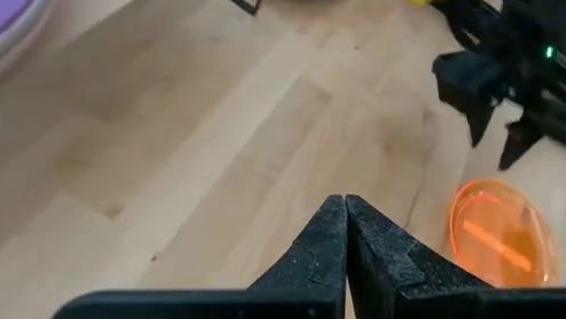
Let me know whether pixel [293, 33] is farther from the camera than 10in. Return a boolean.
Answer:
True
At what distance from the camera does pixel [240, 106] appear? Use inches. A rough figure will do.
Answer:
About 16in.
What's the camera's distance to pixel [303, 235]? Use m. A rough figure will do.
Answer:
About 0.08m.
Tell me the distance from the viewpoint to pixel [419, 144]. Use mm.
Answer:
About 447mm.
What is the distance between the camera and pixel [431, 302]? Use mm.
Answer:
About 48mm.
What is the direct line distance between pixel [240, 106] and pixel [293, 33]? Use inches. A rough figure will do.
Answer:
About 5in.
